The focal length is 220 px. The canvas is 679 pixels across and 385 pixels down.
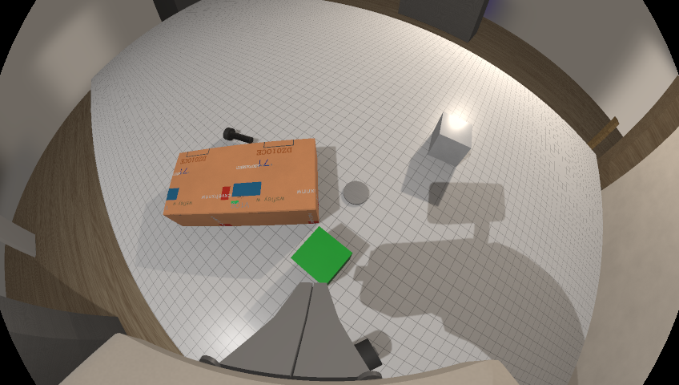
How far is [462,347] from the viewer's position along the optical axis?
0.150 metres

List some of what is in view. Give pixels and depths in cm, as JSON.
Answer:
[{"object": "box", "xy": [246, 185], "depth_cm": 17.8}, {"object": "block", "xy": [322, 256], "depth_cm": 15.8}, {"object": "bolt", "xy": [232, 135], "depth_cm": 23.4}, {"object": "coin", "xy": [355, 192], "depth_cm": 21.4}]

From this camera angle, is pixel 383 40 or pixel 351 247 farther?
pixel 383 40

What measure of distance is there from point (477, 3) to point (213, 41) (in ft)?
7.791

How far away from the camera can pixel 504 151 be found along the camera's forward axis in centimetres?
24.7

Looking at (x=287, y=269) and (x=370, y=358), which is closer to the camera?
(x=370, y=358)

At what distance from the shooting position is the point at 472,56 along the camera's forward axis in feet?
1.185

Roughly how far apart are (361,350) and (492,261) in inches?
6.14

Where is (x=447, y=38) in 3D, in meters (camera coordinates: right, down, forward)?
(1.112, -1.580, 1.721)

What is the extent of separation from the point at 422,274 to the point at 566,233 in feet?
0.808

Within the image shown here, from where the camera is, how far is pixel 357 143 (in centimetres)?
24.2

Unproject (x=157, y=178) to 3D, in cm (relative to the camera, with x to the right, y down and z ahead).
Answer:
(-23.5, -1.8, 22.1)

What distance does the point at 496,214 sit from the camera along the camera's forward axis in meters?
0.208

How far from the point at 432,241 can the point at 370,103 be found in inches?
7.25

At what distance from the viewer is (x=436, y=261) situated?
187 mm

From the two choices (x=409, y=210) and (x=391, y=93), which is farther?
(x=391, y=93)

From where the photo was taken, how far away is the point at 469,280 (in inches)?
7.03

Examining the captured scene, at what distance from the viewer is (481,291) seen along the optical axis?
0.568ft
